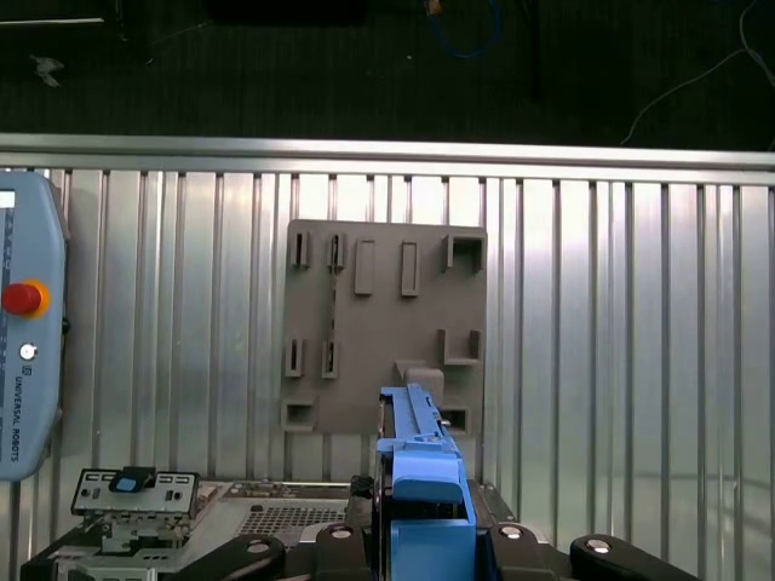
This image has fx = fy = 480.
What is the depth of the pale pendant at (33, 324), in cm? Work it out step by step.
Physical span ≈ 28.7 cm
Opposite edges: (33, 172), (33, 473)
Span in pixels = 473 − 172 = 301 px
Distance = focal length × physical span / span in pixels = 480 × 28.7 / 301 = 45.8 cm
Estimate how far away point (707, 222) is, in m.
0.515
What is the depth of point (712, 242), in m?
0.515
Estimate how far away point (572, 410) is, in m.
0.505
